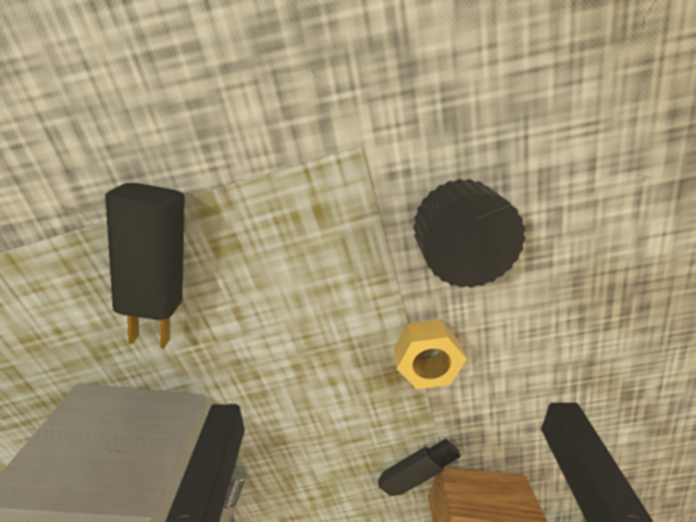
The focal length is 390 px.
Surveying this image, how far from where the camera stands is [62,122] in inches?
5.37

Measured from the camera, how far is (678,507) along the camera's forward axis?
0.771ft

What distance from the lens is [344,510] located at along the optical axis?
0.751 feet

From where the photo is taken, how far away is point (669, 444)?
0.694ft

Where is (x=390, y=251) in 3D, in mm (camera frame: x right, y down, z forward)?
(18, -4, 160)

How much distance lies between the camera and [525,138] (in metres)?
0.141

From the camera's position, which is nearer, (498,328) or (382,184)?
(382,184)

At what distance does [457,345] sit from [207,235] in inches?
4.45

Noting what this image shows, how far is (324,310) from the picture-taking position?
17.0 centimetres

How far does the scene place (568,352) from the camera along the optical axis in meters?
0.184

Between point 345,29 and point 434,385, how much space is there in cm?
14.2

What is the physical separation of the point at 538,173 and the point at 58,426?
0.716ft

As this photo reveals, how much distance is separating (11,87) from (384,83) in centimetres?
12.6

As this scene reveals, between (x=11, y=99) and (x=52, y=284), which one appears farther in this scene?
(x=52, y=284)

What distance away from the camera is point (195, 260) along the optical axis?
0.159m

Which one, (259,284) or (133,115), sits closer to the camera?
(133,115)

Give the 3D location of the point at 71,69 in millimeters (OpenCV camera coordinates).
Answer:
(-92, -64, 129)
